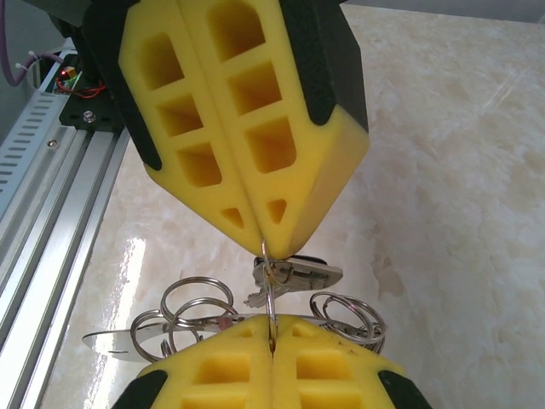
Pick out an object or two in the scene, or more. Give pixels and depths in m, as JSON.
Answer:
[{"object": "small dark-headed key", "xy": [294, 274], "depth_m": 0.100}]

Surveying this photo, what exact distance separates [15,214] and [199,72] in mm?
342

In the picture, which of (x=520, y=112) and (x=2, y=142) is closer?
(x=2, y=142)

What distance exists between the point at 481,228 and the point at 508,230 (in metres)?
0.032

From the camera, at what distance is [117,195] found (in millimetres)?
339

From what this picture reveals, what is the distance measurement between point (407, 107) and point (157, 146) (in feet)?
1.471

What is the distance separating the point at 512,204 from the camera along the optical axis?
38.1cm

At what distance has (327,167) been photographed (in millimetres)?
69

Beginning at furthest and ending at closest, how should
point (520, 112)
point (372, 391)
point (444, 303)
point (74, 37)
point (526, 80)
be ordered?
point (526, 80)
point (520, 112)
point (74, 37)
point (444, 303)
point (372, 391)

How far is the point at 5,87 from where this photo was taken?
408 mm

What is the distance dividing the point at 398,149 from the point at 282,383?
0.395m

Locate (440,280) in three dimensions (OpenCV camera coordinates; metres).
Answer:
(0.162, 0.070, 0.321)

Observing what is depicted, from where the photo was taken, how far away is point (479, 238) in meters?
0.352

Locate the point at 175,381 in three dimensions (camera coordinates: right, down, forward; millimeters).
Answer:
(-18, 32, 62)

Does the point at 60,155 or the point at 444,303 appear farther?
the point at 60,155

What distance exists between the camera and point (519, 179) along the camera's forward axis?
40.3cm

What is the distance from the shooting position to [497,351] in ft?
0.952

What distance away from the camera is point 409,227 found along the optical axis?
1.150ft
